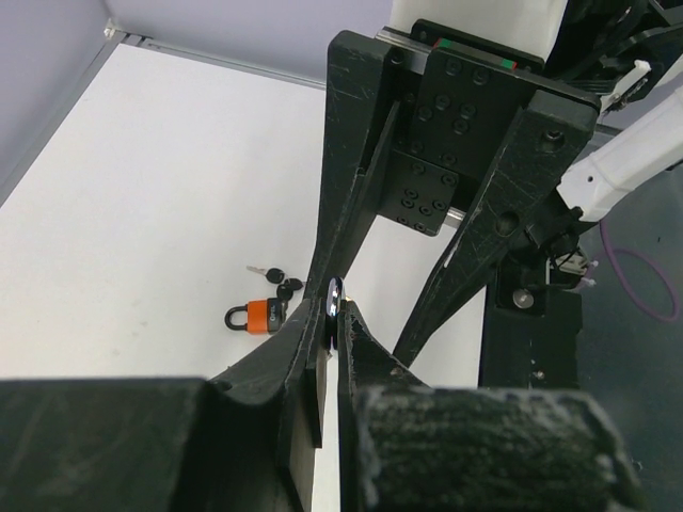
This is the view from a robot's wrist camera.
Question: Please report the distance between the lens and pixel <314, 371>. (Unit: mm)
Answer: 89

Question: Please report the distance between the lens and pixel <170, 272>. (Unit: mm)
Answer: 568

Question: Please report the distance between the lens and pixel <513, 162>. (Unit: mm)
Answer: 144

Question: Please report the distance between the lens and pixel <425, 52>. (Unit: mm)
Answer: 151

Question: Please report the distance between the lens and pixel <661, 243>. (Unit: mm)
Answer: 663

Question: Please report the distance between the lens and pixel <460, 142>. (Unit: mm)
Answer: 167

